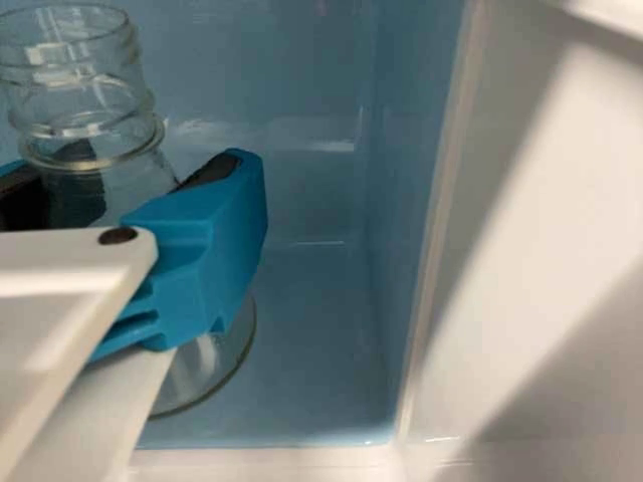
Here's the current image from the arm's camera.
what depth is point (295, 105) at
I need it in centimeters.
Around 20.9 cm.
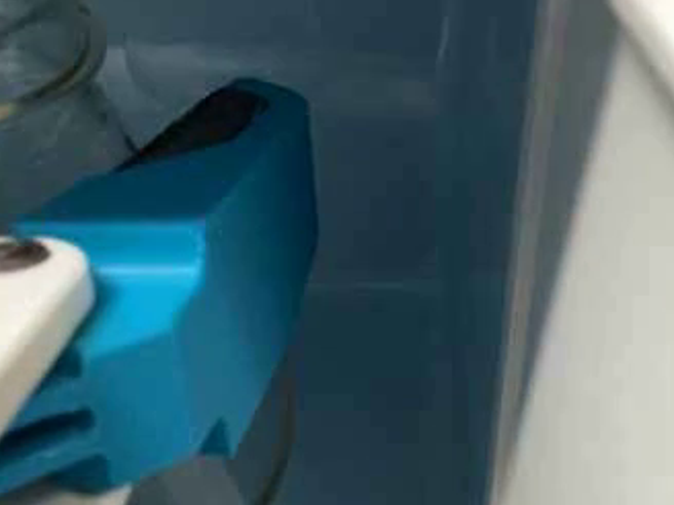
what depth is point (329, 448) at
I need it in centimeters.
Around 23.5 cm.
